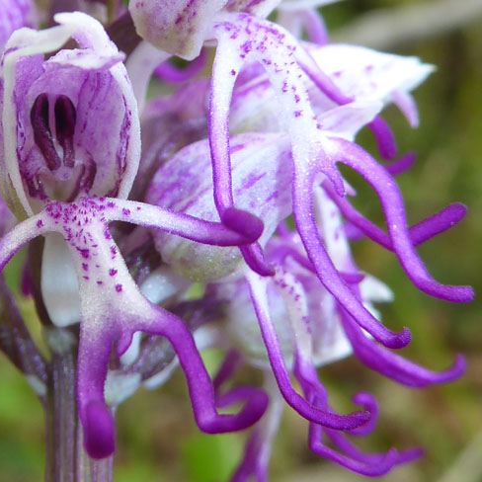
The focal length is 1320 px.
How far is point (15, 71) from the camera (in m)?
0.06
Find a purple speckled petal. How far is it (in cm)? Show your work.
Location: (301, 139)
Edges: (227, 15), (384, 344)
Apparent size = √((384 − 227)² + (344 − 15)²) = 365 px
Physical size ≈ 1.8 cm
Distance = focal length × physical size ÷ apparent size = 1320 × 1.8 ÷ 365 = 6.5 cm
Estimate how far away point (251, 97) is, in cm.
7.0
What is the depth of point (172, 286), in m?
0.07
